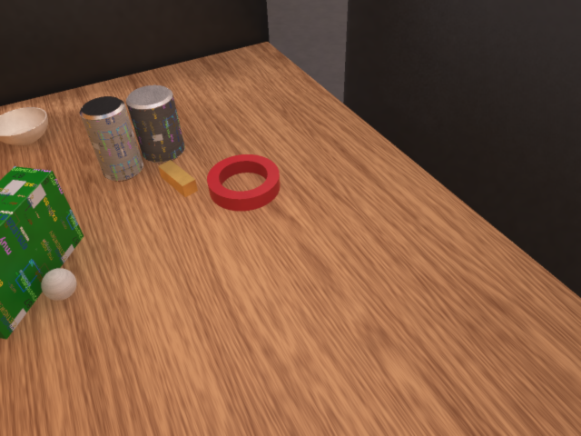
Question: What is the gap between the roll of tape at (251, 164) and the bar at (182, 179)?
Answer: roughly 0.02 meters

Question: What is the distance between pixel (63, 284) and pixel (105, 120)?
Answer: roughly 0.25 meters

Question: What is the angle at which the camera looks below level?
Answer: roughly 43°

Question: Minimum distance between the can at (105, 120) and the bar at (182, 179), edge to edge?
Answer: roughly 0.04 meters

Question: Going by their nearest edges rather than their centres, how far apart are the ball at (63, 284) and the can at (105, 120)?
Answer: roughly 0.21 meters

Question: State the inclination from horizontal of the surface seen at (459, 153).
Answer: roughly 90°

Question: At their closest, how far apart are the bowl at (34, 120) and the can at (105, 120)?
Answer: roughly 0.15 meters

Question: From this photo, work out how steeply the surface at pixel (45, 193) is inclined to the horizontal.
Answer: roughly 90°

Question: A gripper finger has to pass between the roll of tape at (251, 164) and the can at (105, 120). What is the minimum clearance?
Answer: roughly 0.13 meters

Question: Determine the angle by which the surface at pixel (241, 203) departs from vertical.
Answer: roughly 1°

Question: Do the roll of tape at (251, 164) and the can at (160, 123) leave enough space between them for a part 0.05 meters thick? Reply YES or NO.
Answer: YES

